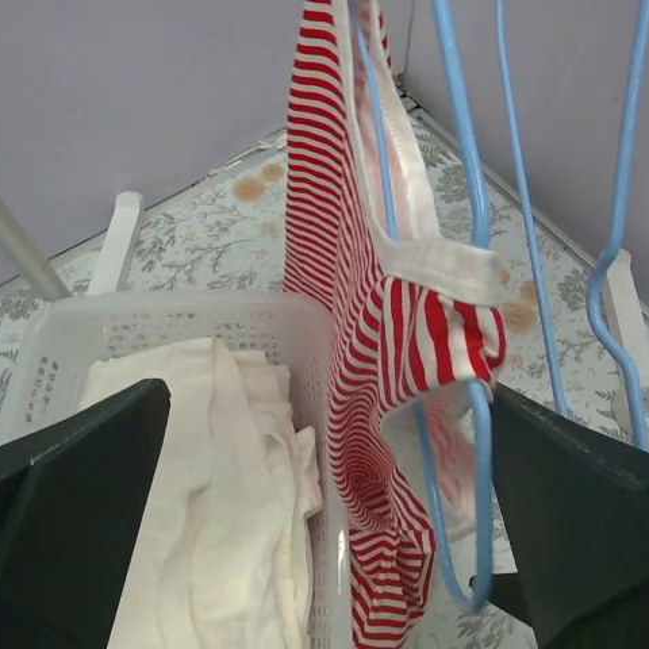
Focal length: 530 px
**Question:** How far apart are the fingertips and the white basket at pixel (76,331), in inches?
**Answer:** 15.5 in

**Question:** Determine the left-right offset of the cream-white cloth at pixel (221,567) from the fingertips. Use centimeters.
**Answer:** Left 8.1 cm

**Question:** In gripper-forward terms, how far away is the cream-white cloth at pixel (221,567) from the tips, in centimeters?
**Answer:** 3.9 cm

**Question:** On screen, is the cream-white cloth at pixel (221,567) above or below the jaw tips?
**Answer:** Below

